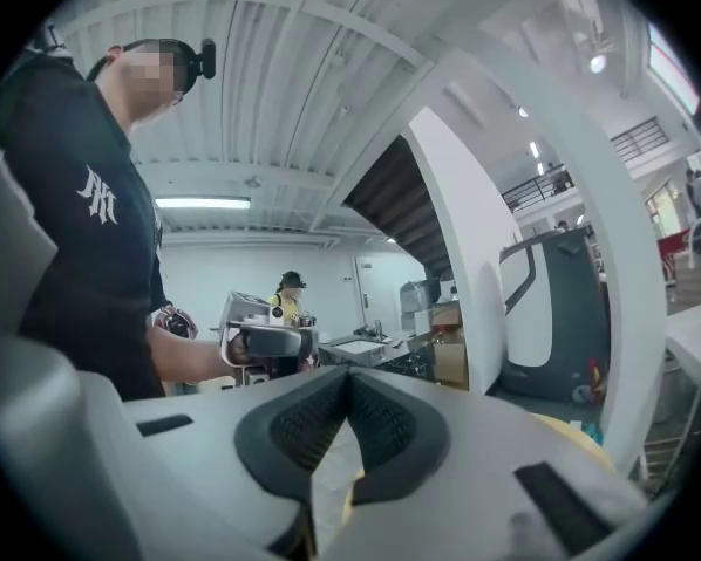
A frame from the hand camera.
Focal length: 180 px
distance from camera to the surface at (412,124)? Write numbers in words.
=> Four feet
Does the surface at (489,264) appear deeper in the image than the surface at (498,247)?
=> No
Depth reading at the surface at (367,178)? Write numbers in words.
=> Seven feet
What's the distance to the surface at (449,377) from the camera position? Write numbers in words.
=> Three feet
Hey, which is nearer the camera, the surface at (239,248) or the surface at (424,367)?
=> The surface at (424,367)
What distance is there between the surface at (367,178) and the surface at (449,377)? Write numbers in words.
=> Seven feet
